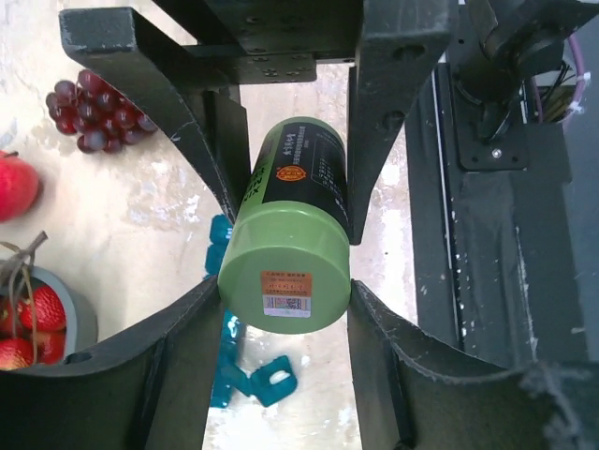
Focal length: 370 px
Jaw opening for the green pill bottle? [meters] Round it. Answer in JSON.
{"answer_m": 0.04}

